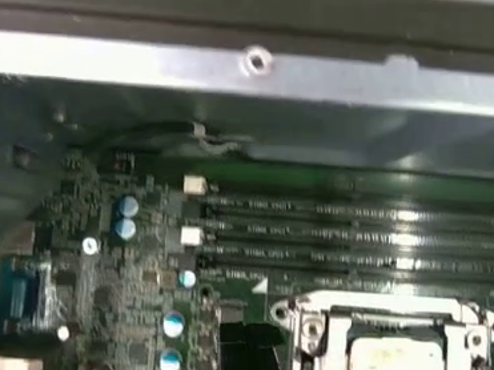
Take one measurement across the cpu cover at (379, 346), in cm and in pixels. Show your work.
Physical span ≈ 8.4 cm
Edges: (292, 337), (490, 359)
Span in pixels = √((490 − 292)² + (359 − 337)²) = 199 px
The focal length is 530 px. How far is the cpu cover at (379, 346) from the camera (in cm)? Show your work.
Distance = focal length × physical span ÷ span in pixels = 530 × 8.4 ÷ 199 = 22.4 cm
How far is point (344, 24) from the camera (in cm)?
8.3
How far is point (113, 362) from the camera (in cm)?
21.6
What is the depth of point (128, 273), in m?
0.22
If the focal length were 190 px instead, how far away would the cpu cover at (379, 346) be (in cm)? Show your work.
Distance = focal length × physical span ÷ span in pixels = 190 × 8.4 ÷ 199 = 8.0 cm
